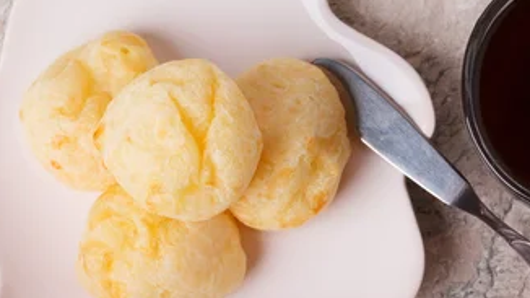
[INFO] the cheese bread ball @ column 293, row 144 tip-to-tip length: 0.045 m
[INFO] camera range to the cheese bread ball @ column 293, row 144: 0.458 m
